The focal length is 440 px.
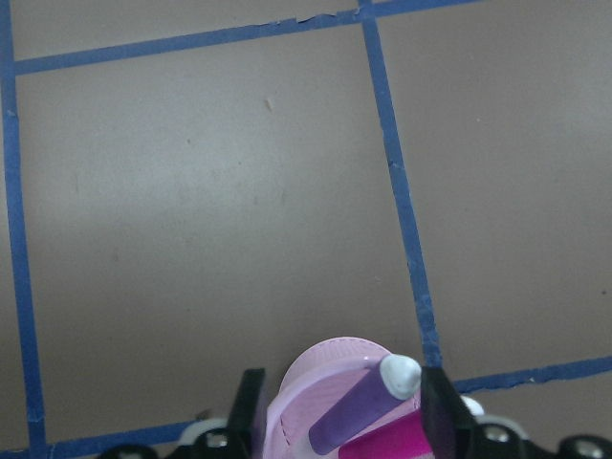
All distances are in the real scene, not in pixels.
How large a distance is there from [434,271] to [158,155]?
0.614 feet

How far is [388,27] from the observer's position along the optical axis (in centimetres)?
29.0

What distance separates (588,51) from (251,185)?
0.235 m

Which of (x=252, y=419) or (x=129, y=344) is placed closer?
(x=252, y=419)

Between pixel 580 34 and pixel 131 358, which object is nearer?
pixel 131 358

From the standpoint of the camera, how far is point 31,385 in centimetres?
26.4

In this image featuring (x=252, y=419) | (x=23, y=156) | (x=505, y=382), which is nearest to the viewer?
(x=252, y=419)

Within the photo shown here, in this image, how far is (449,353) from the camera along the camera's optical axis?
26.4 cm

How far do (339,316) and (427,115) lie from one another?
13.8 centimetres

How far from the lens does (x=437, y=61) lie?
0.941 ft

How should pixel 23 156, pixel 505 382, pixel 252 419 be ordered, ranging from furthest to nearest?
pixel 23 156 > pixel 505 382 > pixel 252 419

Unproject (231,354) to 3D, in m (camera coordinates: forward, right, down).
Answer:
(0.266, -0.046, 0.074)

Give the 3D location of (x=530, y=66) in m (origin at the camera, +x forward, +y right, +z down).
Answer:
(0.286, 0.143, -0.106)

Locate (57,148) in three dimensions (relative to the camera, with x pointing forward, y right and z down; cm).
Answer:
(28.3, -16.0, -5.3)

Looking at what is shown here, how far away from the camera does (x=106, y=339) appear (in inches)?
10.53

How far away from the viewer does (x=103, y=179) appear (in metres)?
0.280

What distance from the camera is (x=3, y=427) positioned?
0.262 metres

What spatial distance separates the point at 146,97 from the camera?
0.286m

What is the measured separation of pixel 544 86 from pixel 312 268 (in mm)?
189

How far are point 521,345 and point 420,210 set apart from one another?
100 millimetres

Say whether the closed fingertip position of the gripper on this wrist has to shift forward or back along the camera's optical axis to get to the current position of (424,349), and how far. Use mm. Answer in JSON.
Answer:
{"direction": "forward", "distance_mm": 104}

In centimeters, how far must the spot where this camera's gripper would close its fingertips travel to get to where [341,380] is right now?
3.7

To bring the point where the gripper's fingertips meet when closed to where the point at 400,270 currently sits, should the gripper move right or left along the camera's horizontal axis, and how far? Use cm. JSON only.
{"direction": "right", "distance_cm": 4.3}

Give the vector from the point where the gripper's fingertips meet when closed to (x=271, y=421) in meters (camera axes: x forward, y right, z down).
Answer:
(0.009, -0.027, 0.015)

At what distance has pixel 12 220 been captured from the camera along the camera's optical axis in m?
0.277

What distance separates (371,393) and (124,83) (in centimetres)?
24.7
